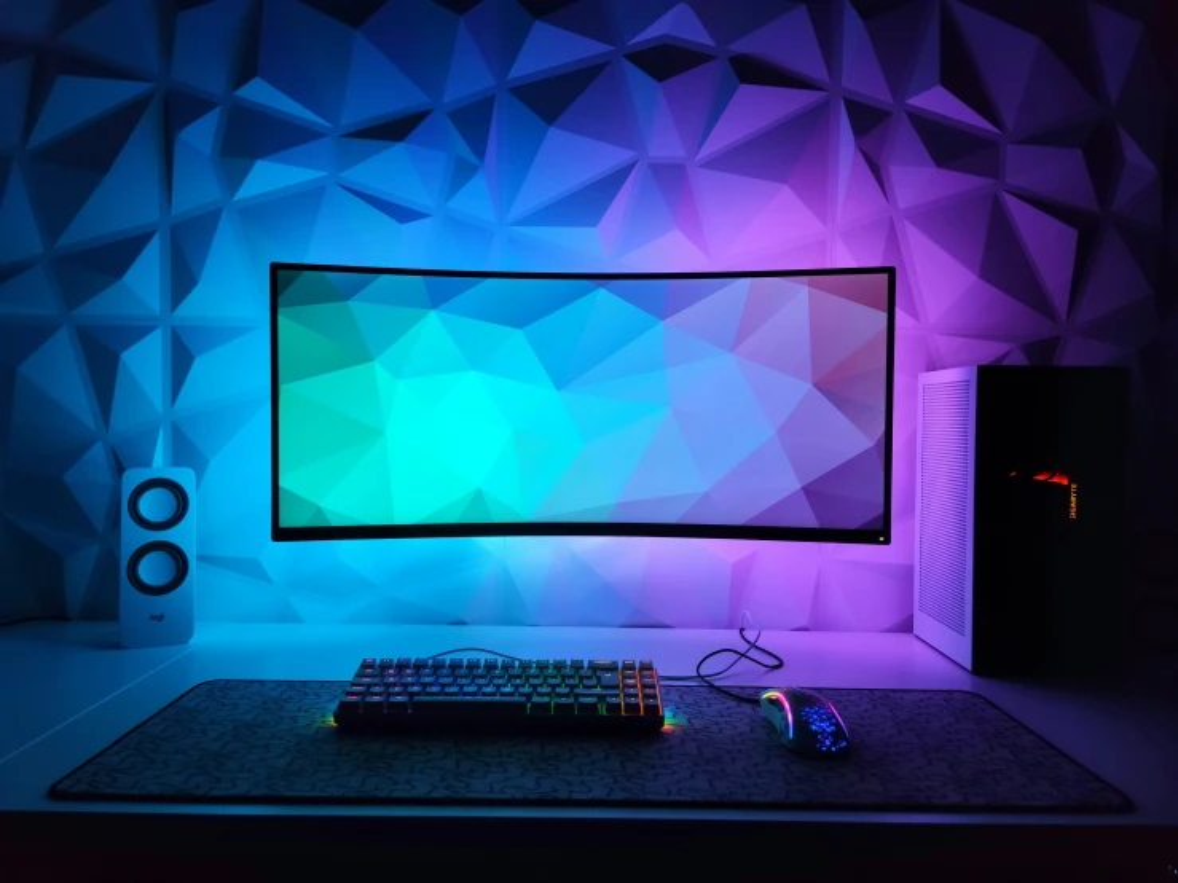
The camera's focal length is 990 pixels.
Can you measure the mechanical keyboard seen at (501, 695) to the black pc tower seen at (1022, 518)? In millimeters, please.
Best guess: 636 mm.
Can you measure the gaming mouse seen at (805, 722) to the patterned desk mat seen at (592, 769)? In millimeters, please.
Best guess: 210 mm.
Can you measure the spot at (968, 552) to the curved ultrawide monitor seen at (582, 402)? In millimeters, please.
Best guess: 498 mm.
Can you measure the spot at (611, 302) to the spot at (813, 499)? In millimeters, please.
Best guess: 354 mm.
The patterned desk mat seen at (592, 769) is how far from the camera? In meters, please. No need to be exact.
I'd say 0.89 m.
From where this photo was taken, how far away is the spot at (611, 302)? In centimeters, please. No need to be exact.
I'd estimate 124 cm.
